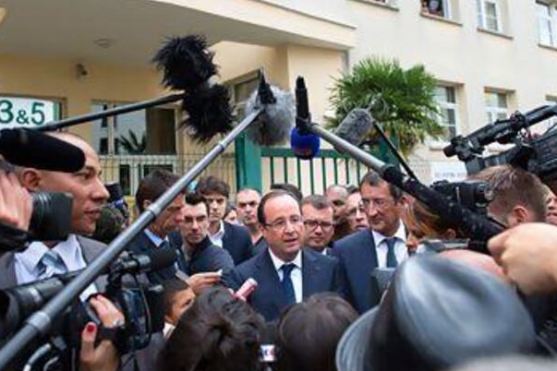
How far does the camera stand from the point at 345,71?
11054mm

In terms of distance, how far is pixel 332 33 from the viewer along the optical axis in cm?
1053

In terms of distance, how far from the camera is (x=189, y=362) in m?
1.71

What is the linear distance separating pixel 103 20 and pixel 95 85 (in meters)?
1.92

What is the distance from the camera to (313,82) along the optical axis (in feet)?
34.7

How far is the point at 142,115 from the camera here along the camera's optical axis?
11.1 metres

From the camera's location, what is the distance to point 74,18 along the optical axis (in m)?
8.62

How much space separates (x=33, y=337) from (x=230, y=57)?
10.4 meters

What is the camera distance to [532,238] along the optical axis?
1.09 metres

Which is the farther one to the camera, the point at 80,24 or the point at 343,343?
the point at 80,24

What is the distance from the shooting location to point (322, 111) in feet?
34.9

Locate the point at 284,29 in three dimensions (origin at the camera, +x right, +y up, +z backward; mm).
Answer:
(83, 2322, -9707)

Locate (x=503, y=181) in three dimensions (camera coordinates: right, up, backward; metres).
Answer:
(0.84, 0.02, -2.44)

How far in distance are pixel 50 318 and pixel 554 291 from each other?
0.87m

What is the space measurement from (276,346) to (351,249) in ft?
7.14

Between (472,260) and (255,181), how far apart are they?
735 cm

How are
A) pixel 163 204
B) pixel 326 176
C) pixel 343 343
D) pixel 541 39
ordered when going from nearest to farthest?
pixel 343 343 < pixel 163 204 < pixel 326 176 < pixel 541 39

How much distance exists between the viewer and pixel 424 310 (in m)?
0.93

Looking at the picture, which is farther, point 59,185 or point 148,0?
point 148,0

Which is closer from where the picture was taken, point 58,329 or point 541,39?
point 58,329

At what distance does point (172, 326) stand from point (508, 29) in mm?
13804

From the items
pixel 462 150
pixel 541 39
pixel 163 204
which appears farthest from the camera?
pixel 541 39

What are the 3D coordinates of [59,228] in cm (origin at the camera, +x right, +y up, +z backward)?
(-49, -9, -146)
